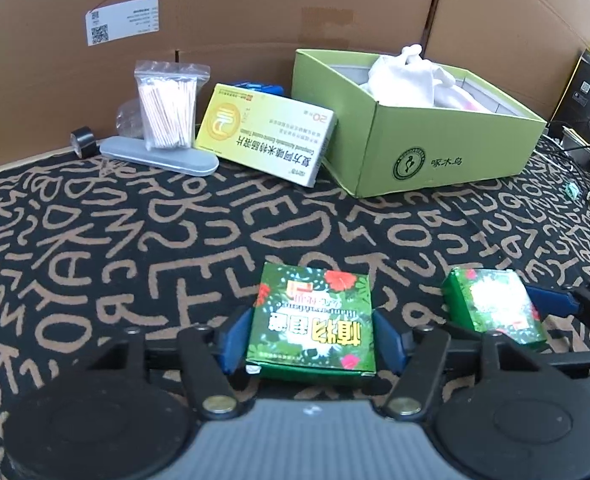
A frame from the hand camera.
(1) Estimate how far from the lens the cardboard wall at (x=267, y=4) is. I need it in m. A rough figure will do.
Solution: 0.28
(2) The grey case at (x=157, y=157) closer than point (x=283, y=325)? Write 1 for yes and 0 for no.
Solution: 0
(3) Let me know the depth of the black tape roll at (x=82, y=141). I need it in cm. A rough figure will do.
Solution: 26
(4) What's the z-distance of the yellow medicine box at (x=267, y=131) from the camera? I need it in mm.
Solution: 255
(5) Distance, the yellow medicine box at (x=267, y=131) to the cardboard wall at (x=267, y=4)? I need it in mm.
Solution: 167
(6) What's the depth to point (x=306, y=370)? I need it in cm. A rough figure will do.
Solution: 12
